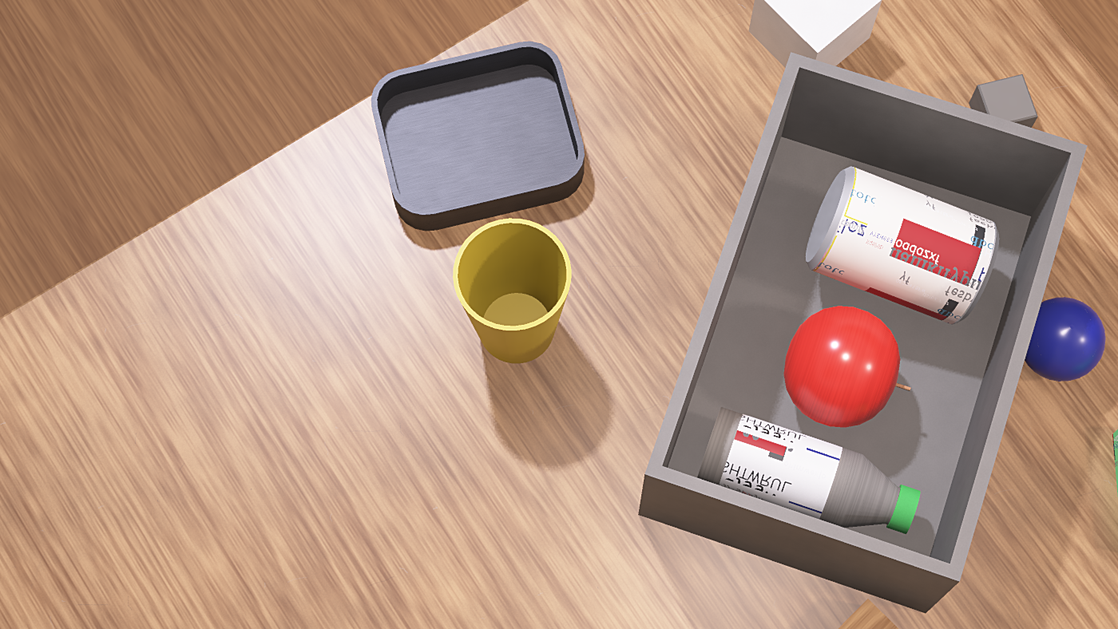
The block seen at (1005, 100) appears at a camera distance of 4.6 ft.
The picture puts the bottle seen at (803, 474) at a depth of 4.2 ft.
The distance from the camera to the can seen at (902, 246) is 4.2 ft.
The distance between the lens and pixel (971, 563) is 4.3 ft.
The cup seen at (513, 286) sits 4.5 ft from the camera.
From the lens, pixel (688, 105) is about 4.7 ft away.
Measured from the camera, pixel (1028, 342) is 4.1 ft away.
The distance from the cup seen at (513, 286) to the can seen at (902, 246) is 0.9 ft.
